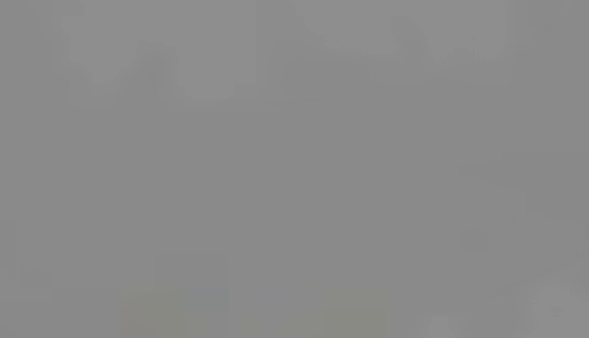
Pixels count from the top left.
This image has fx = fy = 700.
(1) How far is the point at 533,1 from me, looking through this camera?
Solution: around 28.2 in
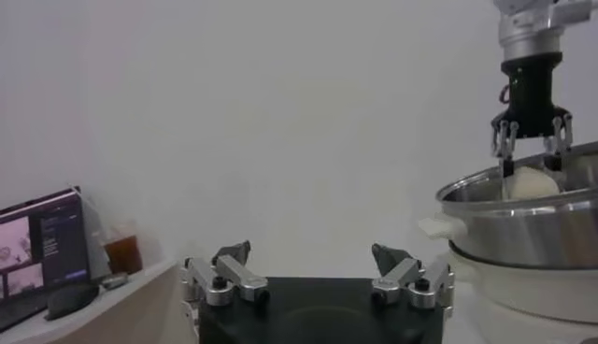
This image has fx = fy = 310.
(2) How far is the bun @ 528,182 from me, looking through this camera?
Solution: around 17.1 in
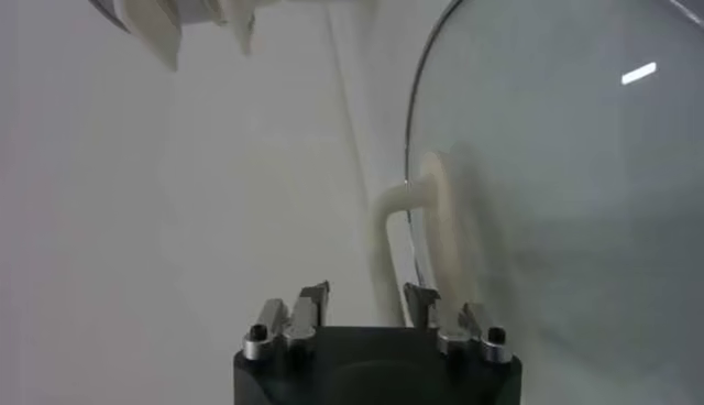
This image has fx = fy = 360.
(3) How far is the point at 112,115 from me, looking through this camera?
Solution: around 22.1 in
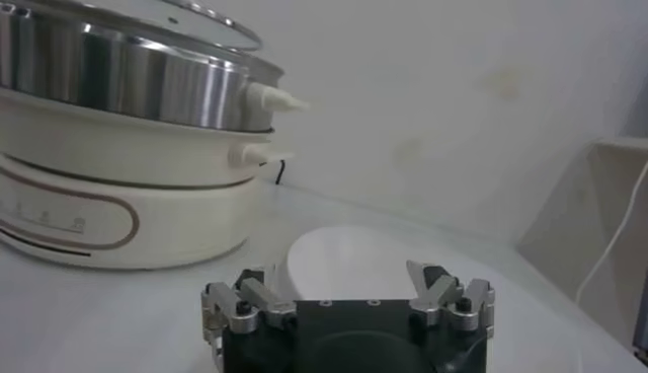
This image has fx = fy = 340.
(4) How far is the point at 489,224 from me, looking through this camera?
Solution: around 28.1 in
